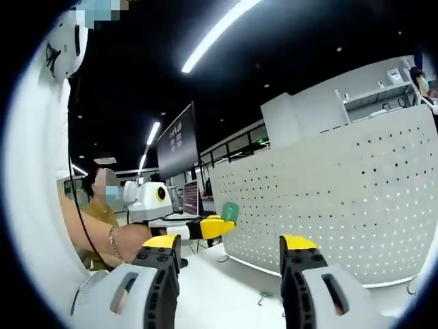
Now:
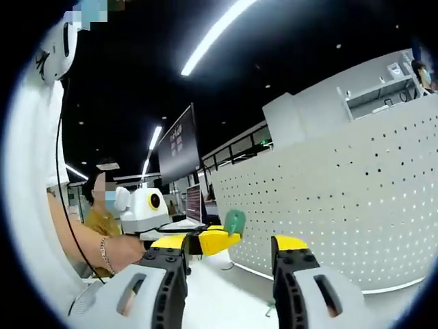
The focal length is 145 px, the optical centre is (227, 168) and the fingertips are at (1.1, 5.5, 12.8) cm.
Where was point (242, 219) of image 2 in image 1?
[237, 210]
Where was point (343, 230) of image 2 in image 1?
[338, 225]
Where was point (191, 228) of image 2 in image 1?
[192, 217]
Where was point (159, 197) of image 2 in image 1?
[165, 190]
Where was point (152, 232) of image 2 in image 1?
[158, 220]
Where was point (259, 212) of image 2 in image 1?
[254, 206]
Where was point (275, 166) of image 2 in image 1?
[270, 164]
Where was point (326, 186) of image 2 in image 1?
[323, 184]
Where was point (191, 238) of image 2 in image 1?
[193, 225]
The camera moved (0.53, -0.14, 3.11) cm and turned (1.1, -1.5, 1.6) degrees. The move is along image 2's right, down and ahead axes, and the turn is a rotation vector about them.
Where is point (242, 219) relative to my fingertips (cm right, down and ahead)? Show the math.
Same point in image 1: (237, 210)
Lens distortion: small
With the camera's turn undone = (237, 210) rotated by (-1.1, 1.5, -1.6) degrees = (242, 213)
Disparity in y = 213 - 219 = -6 px, too small to triangulate
Estimated depth ≈ 17.3 cm
Right of the camera ≈ 1.9 cm
Down from the camera ≈ 6.3 cm
From the fingertips = (right, down, depth) - fingertips = (1.9, 6.3, 17.3) - (1.1, 5.5, 12.8) = (0.8, 0.8, 4.5) cm
Between the fingers? no
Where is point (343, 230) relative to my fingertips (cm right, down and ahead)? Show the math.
Same point in image 1: (338, 225)
Lens distortion: too large to triangulate
Estimated depth ≈ 18.9 cm
Right of the camera ≈ 21.8 cm
Down from the camera ≈ 11.7 cm
From the fingertips = (right, down, depth) - fingertips = (21.8, 11.7, 18.9) - (1.1, 5.5, 12.8) = (20.7, 6.2, 6.1) cm
Between the fingers? no
